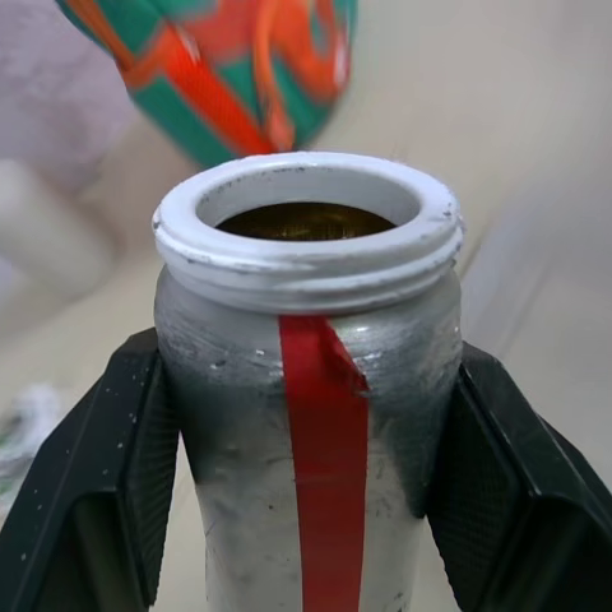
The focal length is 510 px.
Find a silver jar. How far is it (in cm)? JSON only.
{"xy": [385, 287], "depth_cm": 5.9}
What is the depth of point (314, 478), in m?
0.068
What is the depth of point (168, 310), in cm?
6.9
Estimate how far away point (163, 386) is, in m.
0.075
